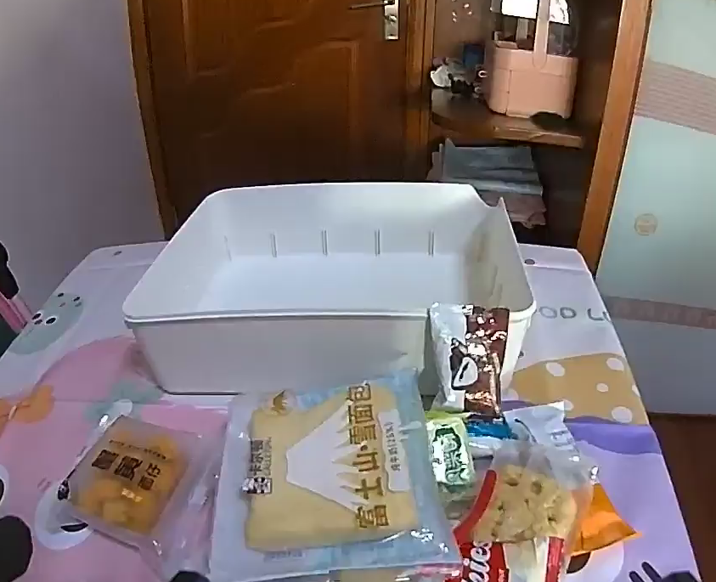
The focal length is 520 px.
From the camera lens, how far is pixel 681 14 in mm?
700

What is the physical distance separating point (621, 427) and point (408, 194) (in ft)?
1.051

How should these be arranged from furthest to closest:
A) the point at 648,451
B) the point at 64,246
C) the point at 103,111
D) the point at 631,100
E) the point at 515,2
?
the point at 103,111
the point at 64,246
the point at 515,2
the point at 631,100
the point at 648,451

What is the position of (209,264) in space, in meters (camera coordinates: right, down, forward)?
(-0.161, -0.034, 0.552)

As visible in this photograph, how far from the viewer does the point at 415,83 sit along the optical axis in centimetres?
144.5

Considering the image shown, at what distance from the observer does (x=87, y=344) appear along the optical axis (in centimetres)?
49.6

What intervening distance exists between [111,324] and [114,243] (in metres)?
1.098

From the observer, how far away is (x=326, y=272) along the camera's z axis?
1.865ft

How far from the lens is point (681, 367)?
43.66 inches

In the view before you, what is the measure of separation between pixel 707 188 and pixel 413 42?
2.912 ft

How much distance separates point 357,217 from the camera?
569 millimetres

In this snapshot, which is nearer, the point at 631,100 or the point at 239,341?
the point at 239,341

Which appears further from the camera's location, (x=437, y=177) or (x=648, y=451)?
(x=437, y=177)

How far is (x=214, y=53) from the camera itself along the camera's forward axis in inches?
57.49

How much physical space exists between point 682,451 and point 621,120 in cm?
86.3

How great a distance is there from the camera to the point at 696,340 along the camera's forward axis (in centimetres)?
106.0

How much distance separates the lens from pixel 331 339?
36.6cm

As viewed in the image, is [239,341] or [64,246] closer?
[239,341]

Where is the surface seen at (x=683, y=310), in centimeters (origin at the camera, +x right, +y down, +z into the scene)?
(73.4, 0.9, 102.5)

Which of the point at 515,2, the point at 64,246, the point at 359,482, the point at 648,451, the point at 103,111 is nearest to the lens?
the point at 359,482

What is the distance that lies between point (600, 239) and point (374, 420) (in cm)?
82.2

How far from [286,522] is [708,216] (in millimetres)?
1031

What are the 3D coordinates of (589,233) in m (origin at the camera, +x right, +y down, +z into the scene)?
(0.444, -0.131, 0.953)
